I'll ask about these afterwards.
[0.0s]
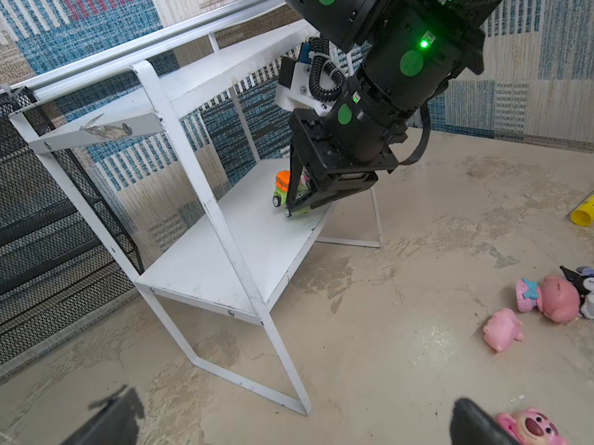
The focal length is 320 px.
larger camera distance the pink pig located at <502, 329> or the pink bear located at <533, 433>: The pink pig.
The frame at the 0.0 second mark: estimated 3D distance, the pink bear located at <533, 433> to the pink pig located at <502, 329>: 4.2 inches.
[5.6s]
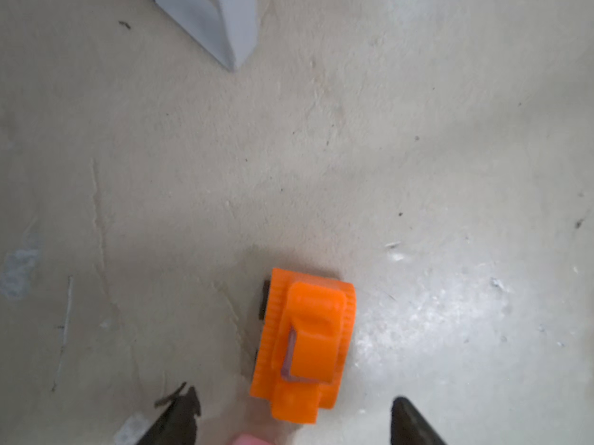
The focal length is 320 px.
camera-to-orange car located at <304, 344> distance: 3.5 inches.
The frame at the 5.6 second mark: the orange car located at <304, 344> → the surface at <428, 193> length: 2.7 inches.
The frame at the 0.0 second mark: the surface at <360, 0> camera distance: 8.4 inches.
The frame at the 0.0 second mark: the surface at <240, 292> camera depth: 12.2 inches.
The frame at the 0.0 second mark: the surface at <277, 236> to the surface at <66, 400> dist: 17.2 inches.
